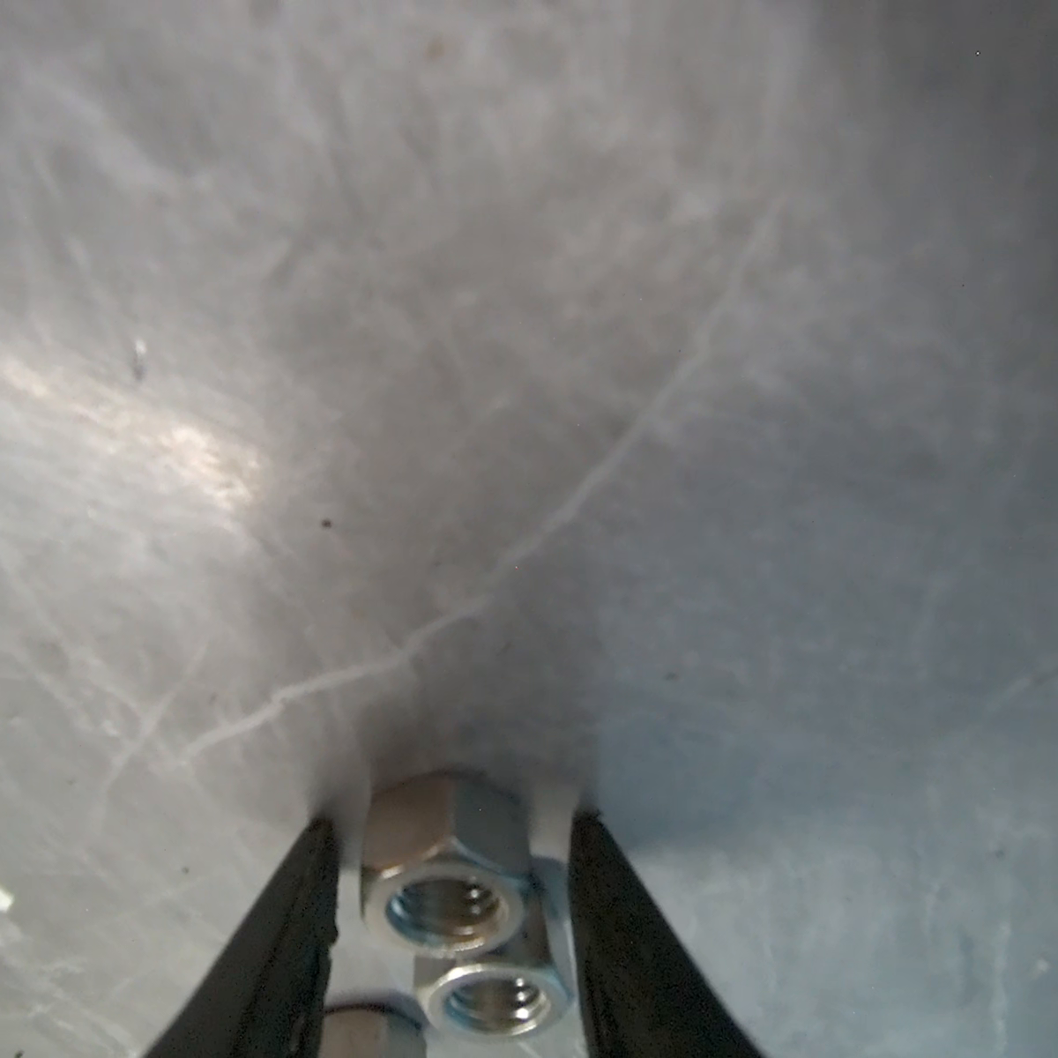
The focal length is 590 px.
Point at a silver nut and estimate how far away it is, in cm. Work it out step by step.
Pixel: (446, 846)
Edge pixels: (445, 773), (445, 956)
Span in the image = 956 - 773 = 183 px
True span ≈ 2.5 cm
Depth = focal length * true span / span in the image = 590 * 2.5 / 183 = 8.1 cm
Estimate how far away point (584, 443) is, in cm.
6.6
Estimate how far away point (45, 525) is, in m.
0.07
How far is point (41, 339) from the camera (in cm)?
5.9
